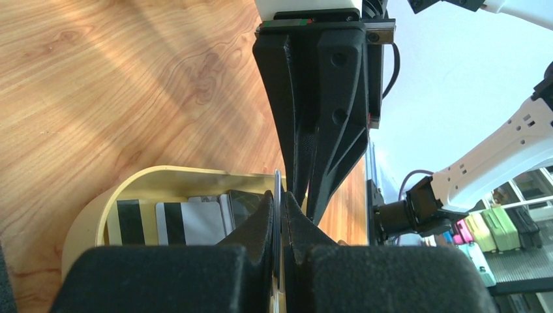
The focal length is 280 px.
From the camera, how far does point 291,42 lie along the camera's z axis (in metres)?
0.156

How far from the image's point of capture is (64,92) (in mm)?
158

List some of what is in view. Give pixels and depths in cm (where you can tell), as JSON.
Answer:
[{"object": "tray", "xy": [163, 173], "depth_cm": 14.7}, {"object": "thin card", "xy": [278, 179]}]

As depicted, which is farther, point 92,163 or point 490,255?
point 490,255

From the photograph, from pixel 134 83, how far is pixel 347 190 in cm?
38.2

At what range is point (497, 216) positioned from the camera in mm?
3459

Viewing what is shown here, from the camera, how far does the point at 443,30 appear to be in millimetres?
585

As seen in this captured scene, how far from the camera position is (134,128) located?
0.188 meters

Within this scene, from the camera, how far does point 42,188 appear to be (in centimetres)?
13.5

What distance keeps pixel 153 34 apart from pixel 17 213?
0.167m

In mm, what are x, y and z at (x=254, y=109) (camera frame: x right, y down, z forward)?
(-31, -58, 326)

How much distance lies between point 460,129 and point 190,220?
0.763 meters

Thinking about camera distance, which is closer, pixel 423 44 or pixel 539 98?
pixel 539 98

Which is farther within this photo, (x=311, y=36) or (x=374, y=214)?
(x=374, y=214)

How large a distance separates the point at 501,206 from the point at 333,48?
4.385m

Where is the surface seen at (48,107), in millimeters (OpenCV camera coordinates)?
(-125, -28, 149)

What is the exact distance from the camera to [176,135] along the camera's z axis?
0.216 m

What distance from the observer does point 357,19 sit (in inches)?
5.80
